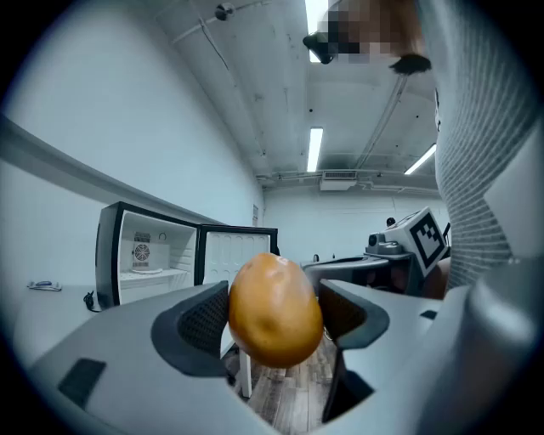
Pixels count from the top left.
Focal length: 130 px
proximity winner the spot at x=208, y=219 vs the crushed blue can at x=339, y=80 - No crushed blue can visible
